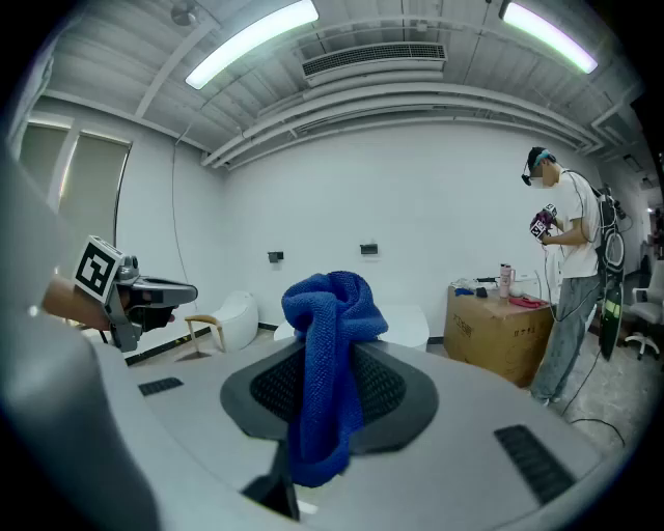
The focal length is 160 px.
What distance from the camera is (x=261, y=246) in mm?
2009

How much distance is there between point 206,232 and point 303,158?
5.651 feet

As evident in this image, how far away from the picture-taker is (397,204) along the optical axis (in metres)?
1.48

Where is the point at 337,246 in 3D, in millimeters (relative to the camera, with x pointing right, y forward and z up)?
(45, 1701, 185)

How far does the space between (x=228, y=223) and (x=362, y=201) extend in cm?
205.6

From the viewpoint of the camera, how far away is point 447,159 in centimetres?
126.4

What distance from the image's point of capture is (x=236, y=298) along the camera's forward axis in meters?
1.80

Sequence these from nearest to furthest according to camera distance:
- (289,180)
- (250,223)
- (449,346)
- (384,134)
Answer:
(449,346) < (384,134) < (289,180) < (250,223)

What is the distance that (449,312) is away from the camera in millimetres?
1316

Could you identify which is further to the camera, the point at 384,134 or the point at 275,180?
the point at 275,180

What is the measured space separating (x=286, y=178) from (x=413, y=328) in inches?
82.80

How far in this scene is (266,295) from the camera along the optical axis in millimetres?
2057

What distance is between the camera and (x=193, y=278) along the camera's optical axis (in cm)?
171.5

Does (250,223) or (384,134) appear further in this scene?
(250,223)

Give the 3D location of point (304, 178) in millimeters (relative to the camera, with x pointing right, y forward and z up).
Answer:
(-352, 1754, 1023)

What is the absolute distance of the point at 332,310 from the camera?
88 mm

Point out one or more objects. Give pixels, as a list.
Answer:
- ribbed ceiling (414,22)

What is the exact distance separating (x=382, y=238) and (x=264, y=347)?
63.04 inches
